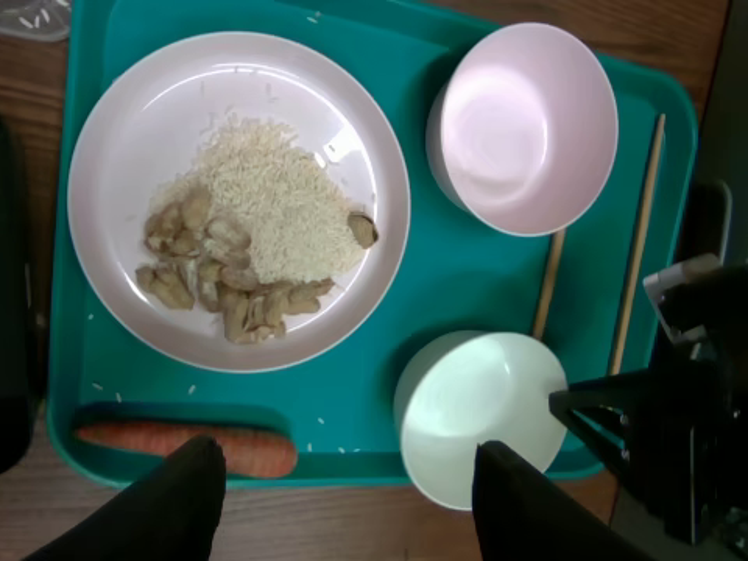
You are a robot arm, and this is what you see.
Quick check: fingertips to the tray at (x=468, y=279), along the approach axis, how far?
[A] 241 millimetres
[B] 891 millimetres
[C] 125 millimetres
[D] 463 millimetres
[A]
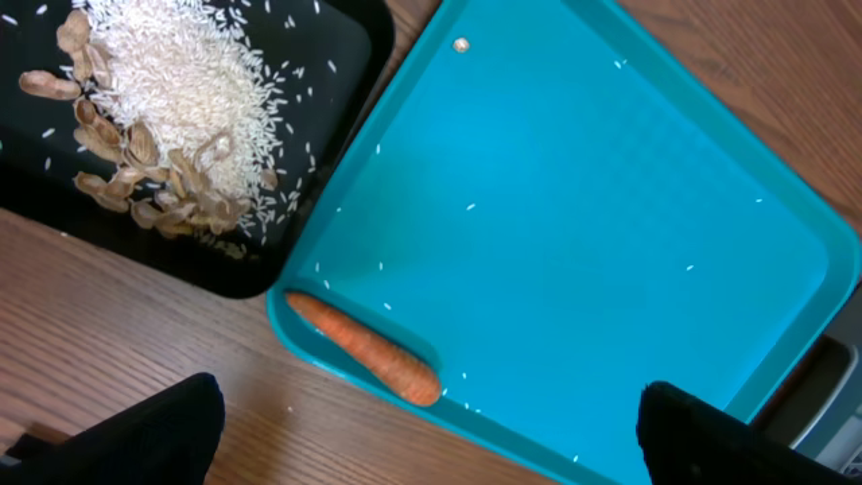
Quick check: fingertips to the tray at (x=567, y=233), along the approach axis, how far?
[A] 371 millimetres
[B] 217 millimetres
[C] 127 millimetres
[B]
